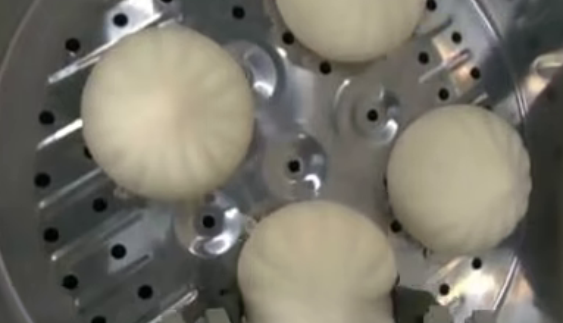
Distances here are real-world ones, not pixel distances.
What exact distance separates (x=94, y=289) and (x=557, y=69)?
24.4 centimetres

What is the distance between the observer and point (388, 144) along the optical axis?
25.6 cm

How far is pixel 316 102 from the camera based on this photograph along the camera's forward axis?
25.2 centimetres

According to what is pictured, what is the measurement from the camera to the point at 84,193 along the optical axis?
22.7 cm

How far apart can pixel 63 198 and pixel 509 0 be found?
0.24 meters

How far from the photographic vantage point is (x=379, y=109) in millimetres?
257

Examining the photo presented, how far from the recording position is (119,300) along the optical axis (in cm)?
22.6

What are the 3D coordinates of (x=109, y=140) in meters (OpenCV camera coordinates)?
(-0.068, -0.008, 0.197)

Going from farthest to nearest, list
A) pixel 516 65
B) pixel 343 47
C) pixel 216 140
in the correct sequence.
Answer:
pixel 516 65 > pixel 343 47 > pixel 216 140

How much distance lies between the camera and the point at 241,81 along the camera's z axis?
0.696 ft

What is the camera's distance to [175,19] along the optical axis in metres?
0.24

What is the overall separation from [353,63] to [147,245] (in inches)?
5.43

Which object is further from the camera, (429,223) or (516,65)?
(516,65)

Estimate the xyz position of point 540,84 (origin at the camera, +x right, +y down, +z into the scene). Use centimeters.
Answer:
(13.2, -3.9, 24.5)

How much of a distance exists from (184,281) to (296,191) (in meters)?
0.07

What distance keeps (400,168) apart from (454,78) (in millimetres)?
68

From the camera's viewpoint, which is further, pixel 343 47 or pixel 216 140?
pixel 343 47

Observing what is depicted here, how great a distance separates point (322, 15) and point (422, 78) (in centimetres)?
7.2

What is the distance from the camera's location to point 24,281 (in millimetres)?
214

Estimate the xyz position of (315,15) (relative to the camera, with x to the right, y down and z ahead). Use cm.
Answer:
(1.5, -6.6, 22.3)

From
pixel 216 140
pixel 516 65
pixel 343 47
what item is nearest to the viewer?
pixel 216 140

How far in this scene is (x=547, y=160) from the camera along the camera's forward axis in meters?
0.24
